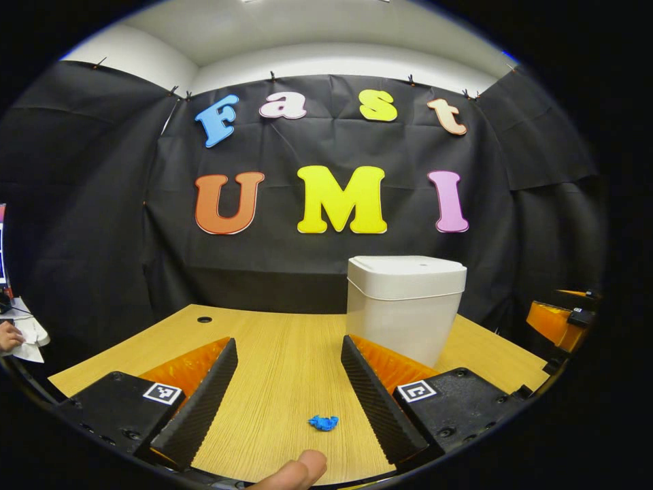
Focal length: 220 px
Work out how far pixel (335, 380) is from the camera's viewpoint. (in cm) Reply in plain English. From the lens, pixel (335, 380) is about 37.5cm away.
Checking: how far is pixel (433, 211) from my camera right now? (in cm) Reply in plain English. From where the picture was taken, pixel (433, 211) is about 83.8cm away.
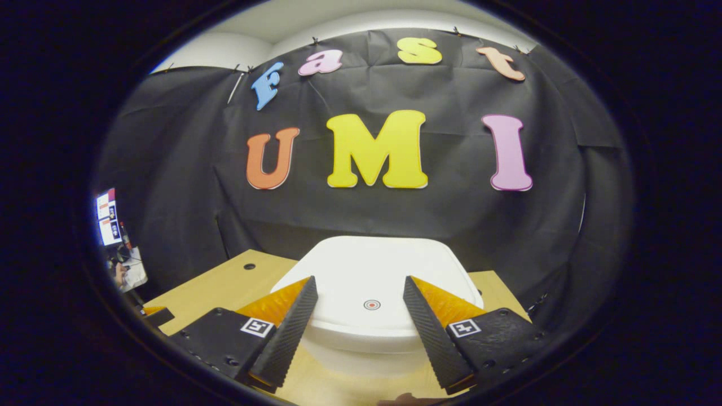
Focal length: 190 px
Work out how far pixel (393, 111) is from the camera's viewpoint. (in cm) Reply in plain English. From the lens, pixel (393, 111) is about 53.3cm away.
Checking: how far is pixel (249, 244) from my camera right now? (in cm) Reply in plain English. From where the picture was taken, pixel (249, 244) is about 80.0cm away.
